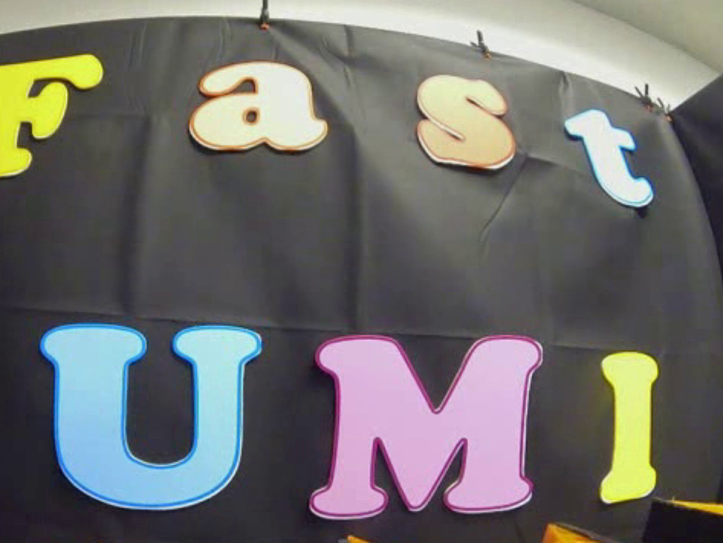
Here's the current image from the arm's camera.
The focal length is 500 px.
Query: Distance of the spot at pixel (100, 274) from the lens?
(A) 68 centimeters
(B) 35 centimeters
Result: A
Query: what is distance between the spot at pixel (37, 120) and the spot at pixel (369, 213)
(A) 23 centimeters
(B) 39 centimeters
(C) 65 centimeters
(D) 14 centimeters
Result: C
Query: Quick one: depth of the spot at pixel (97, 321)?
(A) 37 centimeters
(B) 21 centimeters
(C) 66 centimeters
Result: C
